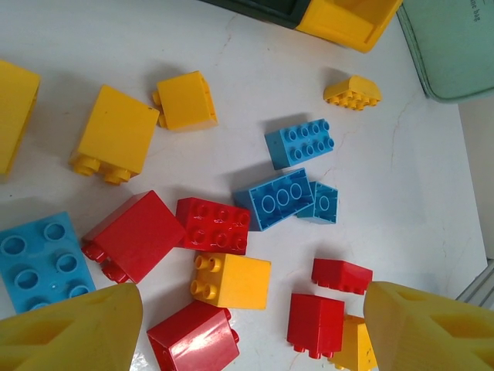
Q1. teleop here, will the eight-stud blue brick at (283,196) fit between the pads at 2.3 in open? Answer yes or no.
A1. Yes.

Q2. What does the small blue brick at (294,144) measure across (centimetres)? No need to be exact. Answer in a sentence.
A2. Width-wise, the small blue brick at (294,144) comes in at 3 cm.

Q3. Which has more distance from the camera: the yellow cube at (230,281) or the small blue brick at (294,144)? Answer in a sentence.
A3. Of the small blue brick at (294,144) and the yellow cube at (230,281), the camera is farther from the small blue brick.

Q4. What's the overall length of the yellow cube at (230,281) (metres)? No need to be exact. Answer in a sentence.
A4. In real life, the yellow cube at (230,281) is about 0.05 m long.

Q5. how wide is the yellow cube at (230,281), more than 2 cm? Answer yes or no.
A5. Yes.

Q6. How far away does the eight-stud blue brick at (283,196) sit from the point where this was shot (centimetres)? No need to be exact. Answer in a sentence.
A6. The distance from the camera to the eight-stud blue brick at (283,196) is 24 cm.

